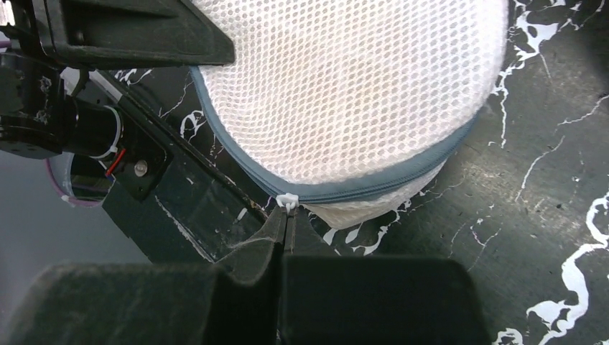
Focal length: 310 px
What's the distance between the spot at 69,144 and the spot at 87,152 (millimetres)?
24
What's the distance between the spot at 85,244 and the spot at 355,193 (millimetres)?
402
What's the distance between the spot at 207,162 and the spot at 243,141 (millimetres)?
193
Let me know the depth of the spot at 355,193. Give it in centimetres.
13.0
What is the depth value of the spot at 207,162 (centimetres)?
32.9
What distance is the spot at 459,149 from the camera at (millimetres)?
237
